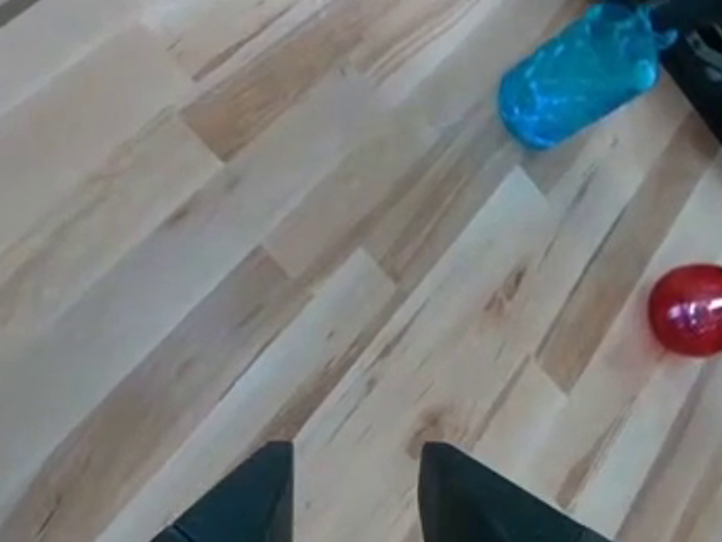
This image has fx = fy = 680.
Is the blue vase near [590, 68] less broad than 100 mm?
yep
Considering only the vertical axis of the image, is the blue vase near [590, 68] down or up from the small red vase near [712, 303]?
up
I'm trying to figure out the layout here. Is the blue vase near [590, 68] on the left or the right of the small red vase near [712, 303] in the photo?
left
